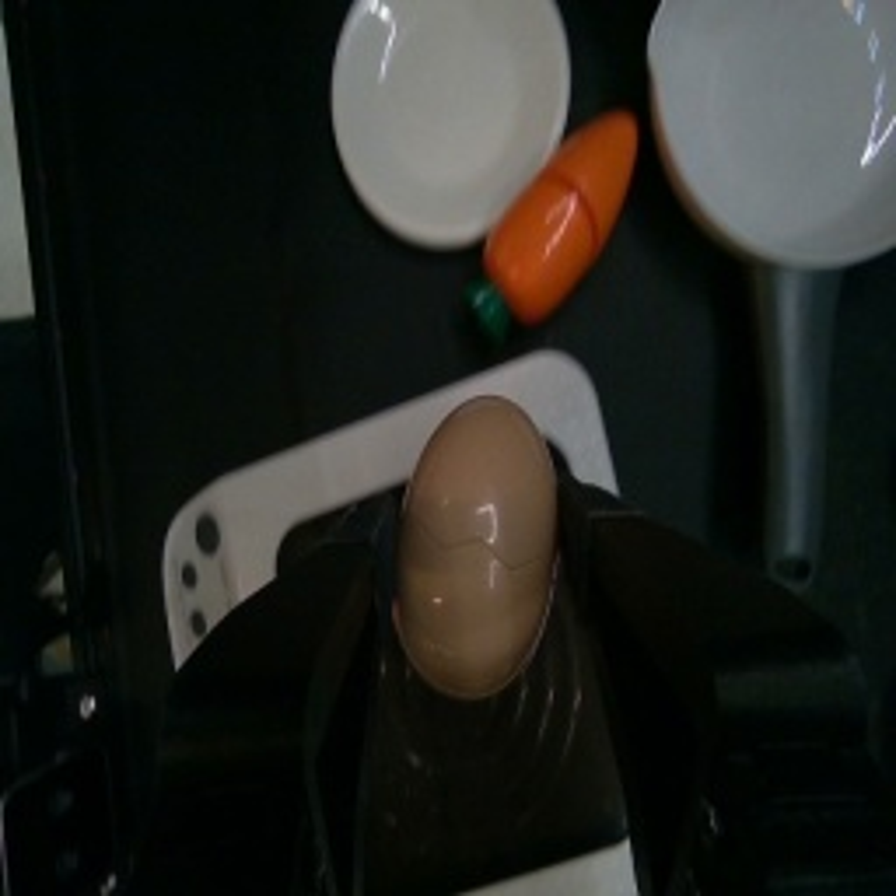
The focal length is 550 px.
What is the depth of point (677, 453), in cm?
23.1
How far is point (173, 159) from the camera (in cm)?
26.3
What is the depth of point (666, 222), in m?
0.24
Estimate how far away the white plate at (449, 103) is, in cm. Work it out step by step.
Actual span ≈ 10.4 cm
Edge pixels: (334, 124), (565, 124)
Span in the image = 565 - 334 = 231 px
Depth = focal length * actual span / span in the image = 550 * 10.4 / 231 = 24.8 cm
